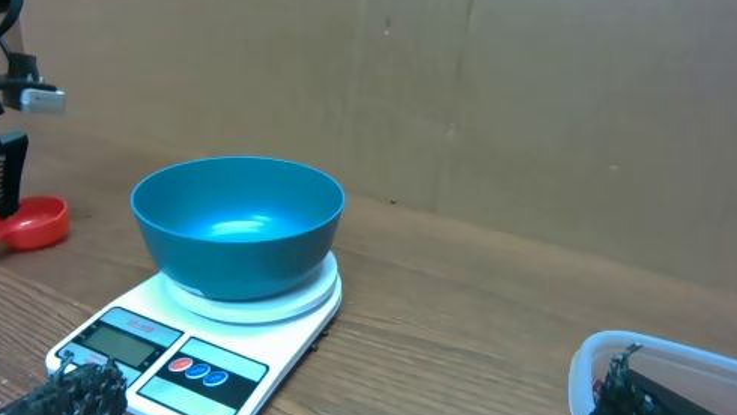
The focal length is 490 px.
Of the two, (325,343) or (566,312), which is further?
(566,312)

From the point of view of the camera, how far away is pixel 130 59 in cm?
78.2

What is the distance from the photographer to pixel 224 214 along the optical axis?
45.5cm

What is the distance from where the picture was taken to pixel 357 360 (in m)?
0.378

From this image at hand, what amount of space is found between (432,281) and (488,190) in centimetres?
18.1

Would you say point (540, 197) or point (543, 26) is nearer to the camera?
point (543, 26)

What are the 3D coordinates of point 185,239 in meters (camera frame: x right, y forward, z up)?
(-0.122, 0.324, -0.022)

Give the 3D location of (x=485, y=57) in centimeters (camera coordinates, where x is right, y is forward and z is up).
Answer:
(13.6, 57.2, 17.4)

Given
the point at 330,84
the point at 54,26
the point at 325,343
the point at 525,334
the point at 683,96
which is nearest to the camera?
the point at 325,343

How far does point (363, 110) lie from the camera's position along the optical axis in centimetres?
65.2

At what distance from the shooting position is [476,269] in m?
0.526

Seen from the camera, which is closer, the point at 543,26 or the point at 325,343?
the point at 325,343

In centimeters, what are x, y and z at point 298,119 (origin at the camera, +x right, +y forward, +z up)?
(-9.9, 69.5, 12.5)

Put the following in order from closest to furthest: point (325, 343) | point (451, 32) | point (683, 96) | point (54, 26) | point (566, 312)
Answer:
point (325, 343)
point (566, 312)
point (683, 96)
point (451, 32)
point (54, 26)

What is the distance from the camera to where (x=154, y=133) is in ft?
2.666

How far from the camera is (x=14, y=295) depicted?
40.6cm

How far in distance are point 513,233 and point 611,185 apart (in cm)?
12.7

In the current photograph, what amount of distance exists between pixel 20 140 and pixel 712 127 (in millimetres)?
664

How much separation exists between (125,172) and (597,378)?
628mm

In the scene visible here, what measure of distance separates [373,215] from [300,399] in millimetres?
320

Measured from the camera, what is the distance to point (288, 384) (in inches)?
13.66

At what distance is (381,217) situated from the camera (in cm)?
62.5

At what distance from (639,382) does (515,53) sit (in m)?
0.530
